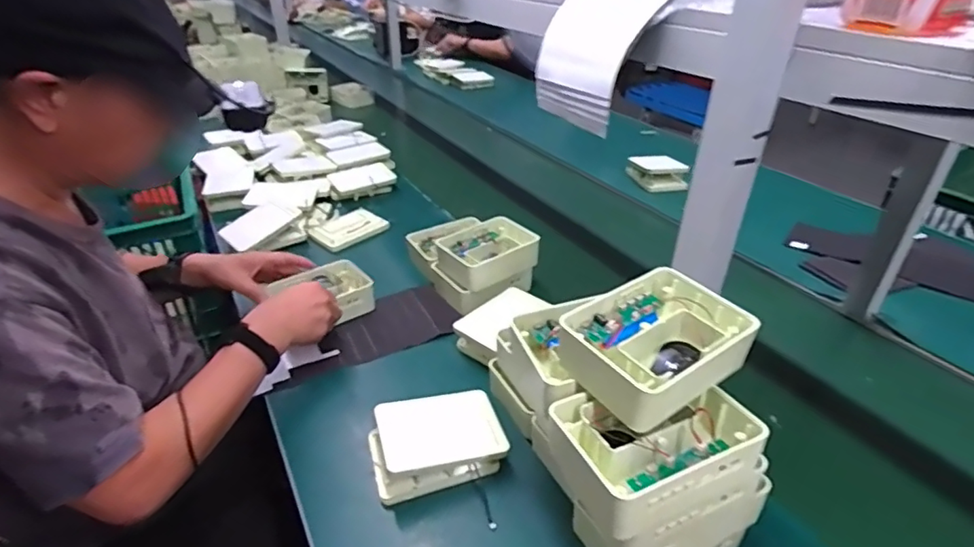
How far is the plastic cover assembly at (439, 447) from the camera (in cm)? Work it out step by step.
Endpoints: (372, 461), (499, 422)
Physical size ≈ 15.6 cm
Size in the image = √((499 - 372)² + (461 - 422)²) = 133 px
Focal length ≈ 530 px
Depth = focal length · physical size / size in the image = 530 · 15.6 / 133 = 62.2 cm
